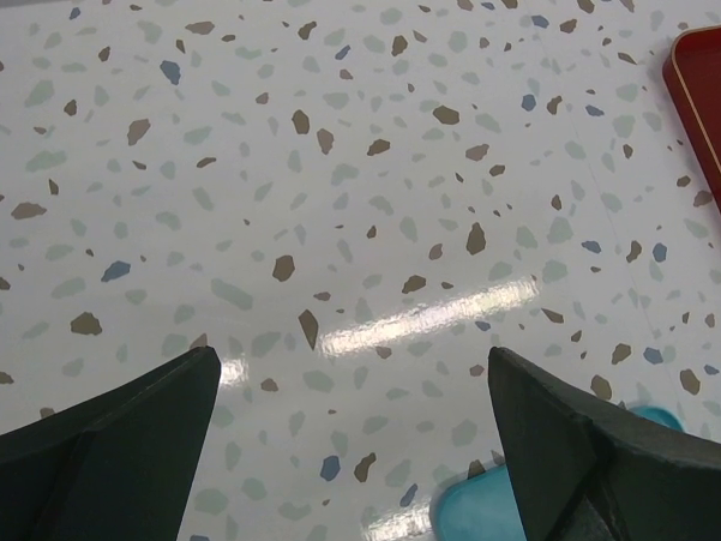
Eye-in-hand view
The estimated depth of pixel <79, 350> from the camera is 11.8 inches.
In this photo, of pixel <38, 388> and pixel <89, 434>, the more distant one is pixel <38, 388>.
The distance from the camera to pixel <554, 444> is 3.6 inches.
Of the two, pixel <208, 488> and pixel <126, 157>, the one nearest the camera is pixel <208, 488>.
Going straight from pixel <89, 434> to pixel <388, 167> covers 11.6 inches.
